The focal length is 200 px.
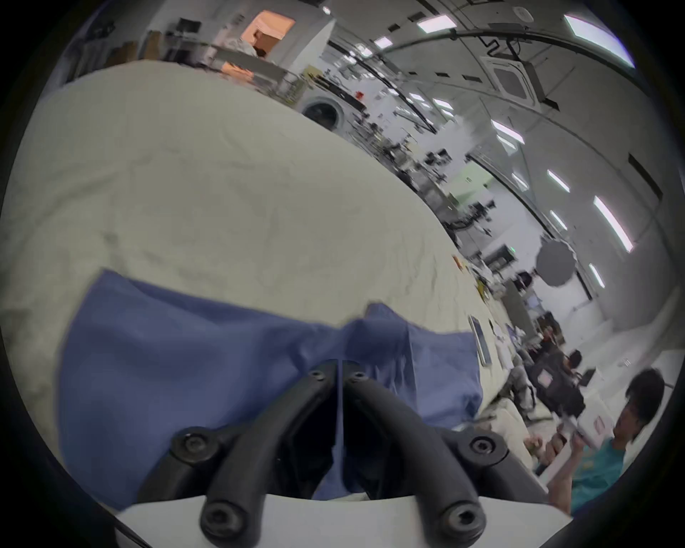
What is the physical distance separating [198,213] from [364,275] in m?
0.209

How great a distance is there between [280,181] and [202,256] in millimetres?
184

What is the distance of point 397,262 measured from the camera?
0.363m

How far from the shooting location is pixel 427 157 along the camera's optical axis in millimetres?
4228

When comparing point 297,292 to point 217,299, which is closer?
point 217,299

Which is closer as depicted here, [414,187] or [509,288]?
[509,288]

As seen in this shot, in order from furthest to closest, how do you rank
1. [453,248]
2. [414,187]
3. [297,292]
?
[414,187] → [453,248] → [297,292]

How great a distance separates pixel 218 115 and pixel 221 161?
0.205 m

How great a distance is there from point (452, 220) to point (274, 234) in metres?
5.610

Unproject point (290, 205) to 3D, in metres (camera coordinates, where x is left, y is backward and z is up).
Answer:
(0.069, -0.252, 0.091)

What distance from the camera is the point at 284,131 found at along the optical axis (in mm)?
418

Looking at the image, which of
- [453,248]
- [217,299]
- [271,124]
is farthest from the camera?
[453,248]

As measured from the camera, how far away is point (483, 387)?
332 millimetres

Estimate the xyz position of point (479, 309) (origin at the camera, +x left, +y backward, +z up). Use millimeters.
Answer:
(-504, -631, -130)

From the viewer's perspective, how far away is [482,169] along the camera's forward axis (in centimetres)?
420.8

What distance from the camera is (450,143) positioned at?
213.28 inches

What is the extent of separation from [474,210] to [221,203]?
488.2 cm

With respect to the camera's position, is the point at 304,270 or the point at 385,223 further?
the point at 385,223

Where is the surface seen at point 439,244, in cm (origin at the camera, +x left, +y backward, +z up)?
(-37.5, -72.6, 11.6)

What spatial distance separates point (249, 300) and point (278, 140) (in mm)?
383

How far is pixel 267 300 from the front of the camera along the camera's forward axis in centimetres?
15.8

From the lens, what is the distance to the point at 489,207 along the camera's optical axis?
354.0 centimetres

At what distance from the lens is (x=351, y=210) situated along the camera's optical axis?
364mm
